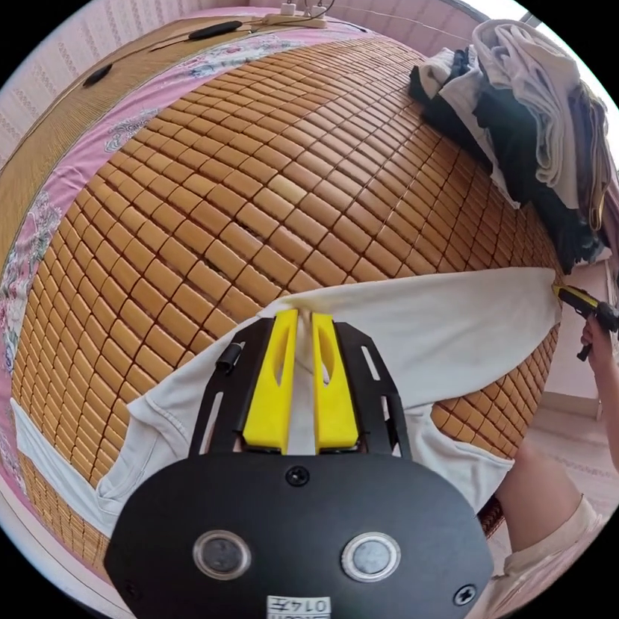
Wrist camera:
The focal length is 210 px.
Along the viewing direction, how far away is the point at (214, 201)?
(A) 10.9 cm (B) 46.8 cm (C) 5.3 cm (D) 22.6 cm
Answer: D
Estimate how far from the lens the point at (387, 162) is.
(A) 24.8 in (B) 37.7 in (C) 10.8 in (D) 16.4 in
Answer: C
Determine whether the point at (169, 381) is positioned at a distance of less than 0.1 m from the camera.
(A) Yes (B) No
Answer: B
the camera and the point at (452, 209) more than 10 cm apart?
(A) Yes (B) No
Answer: A
